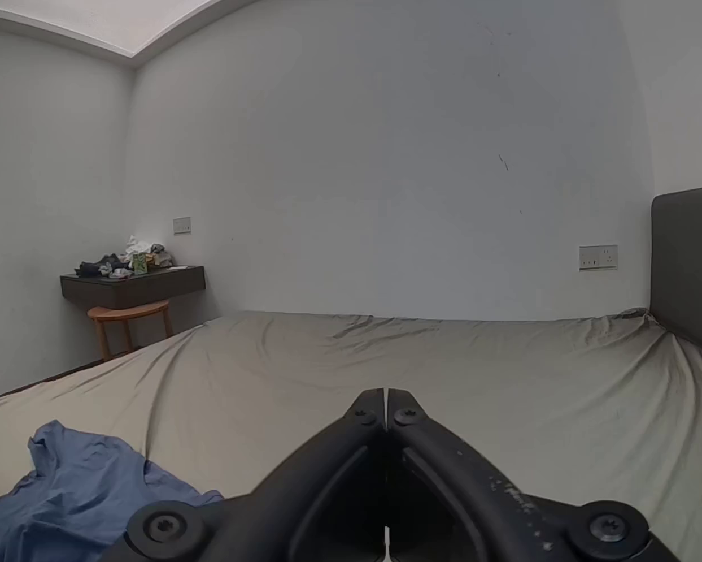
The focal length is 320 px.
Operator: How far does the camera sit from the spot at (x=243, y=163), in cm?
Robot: 158.6 centimetres
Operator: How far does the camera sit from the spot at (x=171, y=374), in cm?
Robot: 90.2 centimetres
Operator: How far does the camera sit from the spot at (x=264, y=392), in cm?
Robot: 80.8 centimetres
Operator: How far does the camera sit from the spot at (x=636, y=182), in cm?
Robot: 90.8 centimetres
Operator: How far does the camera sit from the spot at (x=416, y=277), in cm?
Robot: 134.0 centimetres
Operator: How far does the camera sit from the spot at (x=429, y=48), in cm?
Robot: 114.3 centimetres
